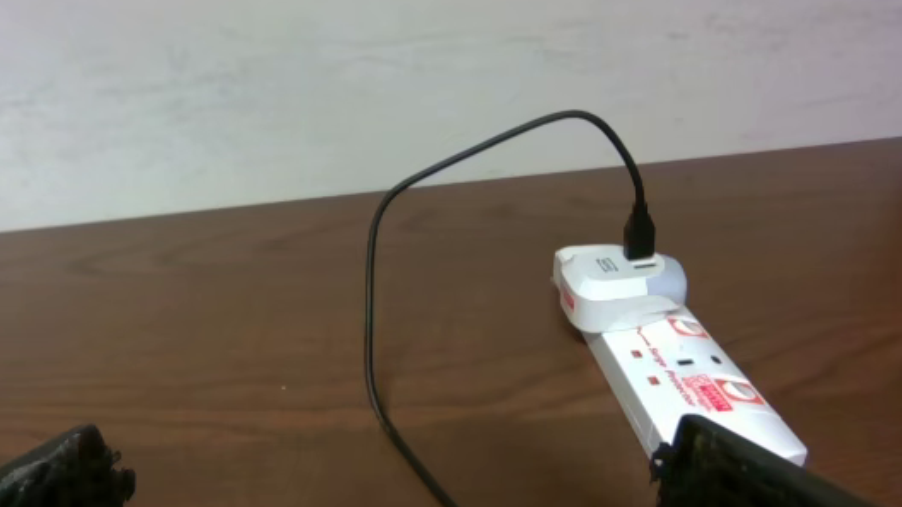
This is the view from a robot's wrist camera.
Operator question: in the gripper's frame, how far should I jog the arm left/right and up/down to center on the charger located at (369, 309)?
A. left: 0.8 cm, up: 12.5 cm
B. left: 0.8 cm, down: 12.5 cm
B.
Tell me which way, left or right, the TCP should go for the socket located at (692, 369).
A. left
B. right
B.
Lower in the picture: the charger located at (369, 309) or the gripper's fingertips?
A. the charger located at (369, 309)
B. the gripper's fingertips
B.
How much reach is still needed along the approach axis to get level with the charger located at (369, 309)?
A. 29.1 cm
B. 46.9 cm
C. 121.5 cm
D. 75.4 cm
A.
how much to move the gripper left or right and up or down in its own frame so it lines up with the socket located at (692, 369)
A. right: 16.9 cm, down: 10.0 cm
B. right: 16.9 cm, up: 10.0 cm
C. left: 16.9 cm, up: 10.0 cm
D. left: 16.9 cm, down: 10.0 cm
A.
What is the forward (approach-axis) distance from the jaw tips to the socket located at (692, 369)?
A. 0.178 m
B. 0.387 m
A.
